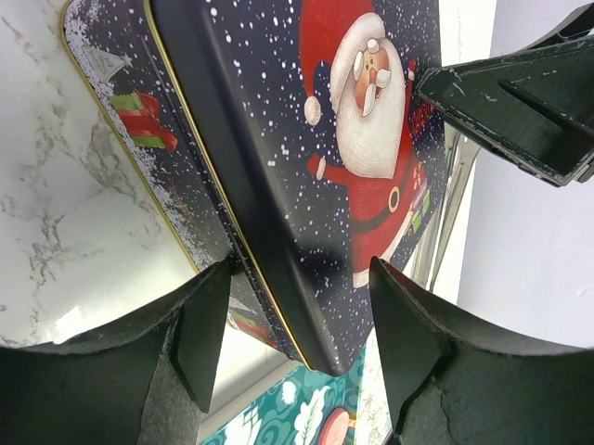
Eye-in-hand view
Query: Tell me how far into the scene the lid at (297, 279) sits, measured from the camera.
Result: 12.3 centimeters
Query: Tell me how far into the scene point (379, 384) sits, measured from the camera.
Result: 41.0 centimeters
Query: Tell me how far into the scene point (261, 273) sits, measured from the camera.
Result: 12.7 centimeters
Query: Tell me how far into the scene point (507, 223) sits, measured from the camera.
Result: 64.7 centimeters
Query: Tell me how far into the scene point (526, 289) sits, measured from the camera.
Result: 66.5 centimeters
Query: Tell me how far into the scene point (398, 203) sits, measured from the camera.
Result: 18.5 centimeters
